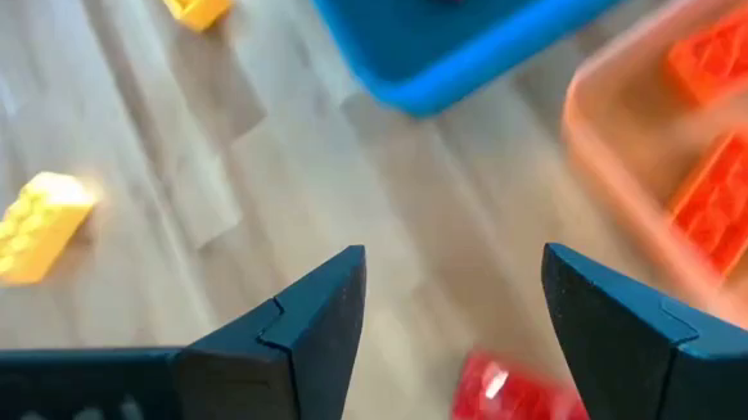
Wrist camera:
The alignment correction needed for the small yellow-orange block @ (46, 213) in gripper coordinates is 24.5 cm left and 4.9 cm down.
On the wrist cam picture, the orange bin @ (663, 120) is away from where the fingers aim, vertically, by 1.4 cm up.
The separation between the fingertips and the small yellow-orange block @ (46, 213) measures 28.7 cm.
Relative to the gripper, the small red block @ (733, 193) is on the right.
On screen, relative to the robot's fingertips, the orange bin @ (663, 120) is higher.
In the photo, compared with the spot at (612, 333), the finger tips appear higher.
